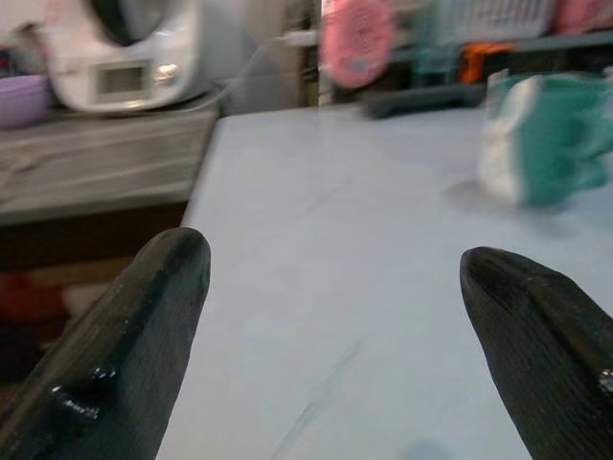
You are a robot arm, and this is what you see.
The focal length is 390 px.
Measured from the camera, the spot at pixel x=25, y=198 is 42.6 centimeters away.
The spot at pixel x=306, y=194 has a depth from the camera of 37.4 centimeters.
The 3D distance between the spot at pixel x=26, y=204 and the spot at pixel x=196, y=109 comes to 42.5 centimeters.
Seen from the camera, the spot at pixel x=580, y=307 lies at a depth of 6.7 centimeters.
